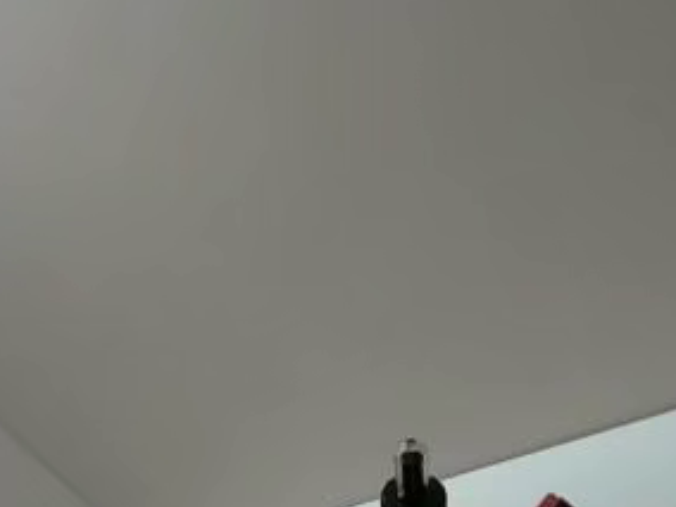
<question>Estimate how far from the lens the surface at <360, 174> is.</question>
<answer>58 centimetres</answer>
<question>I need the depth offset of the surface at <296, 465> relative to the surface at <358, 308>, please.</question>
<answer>15 centimetres</answer>
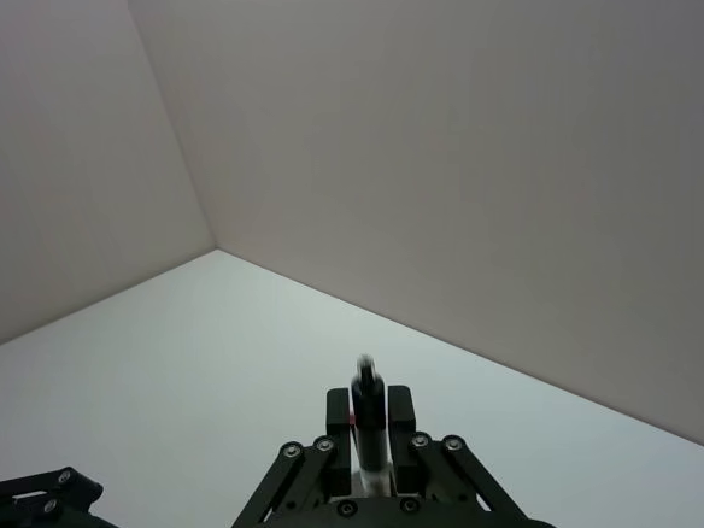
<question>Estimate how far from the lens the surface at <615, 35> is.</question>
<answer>29 centimetres</answer>
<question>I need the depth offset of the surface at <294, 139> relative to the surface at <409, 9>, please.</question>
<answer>21 centimetres</answer>
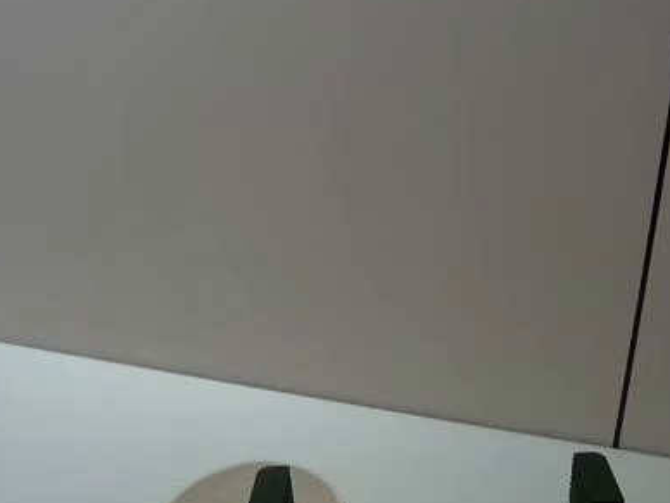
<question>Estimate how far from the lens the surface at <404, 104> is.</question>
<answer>48 centimetres</answer>
